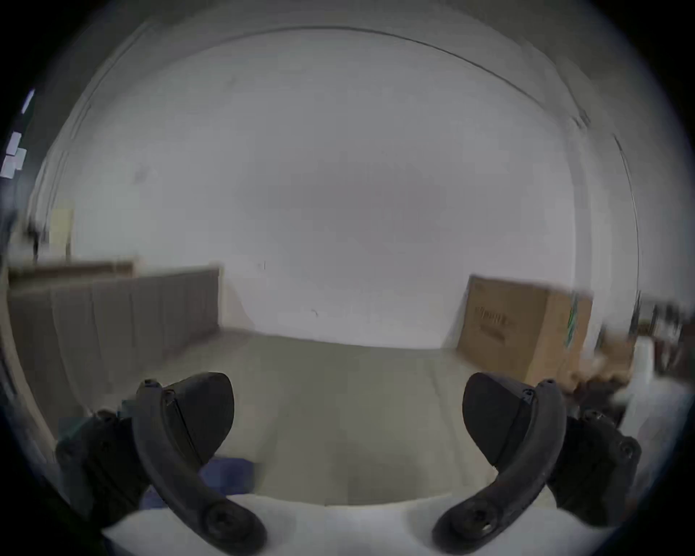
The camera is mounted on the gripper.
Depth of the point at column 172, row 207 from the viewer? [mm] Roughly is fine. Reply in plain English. It's about 1025 millimeters away.
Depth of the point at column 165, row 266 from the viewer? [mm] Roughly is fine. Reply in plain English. It's about 1094 millimeters away.
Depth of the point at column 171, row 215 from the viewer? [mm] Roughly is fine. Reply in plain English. It's about 1033 millimeters away.
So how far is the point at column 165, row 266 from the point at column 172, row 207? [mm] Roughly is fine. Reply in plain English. Somewhere around 418 millimeters.
